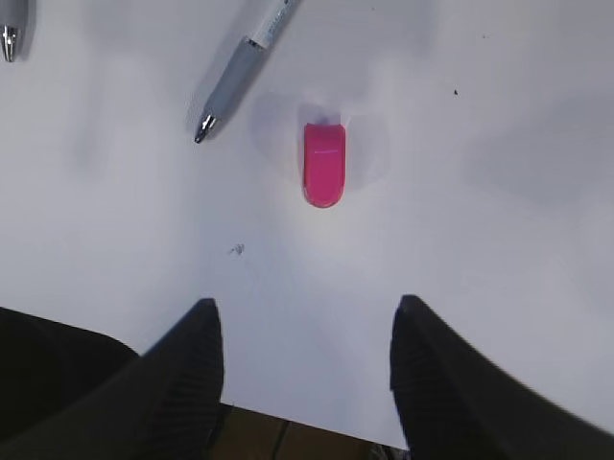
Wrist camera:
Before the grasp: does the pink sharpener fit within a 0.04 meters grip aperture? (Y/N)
Y
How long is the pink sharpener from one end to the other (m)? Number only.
0.038
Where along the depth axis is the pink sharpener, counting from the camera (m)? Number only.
0.214
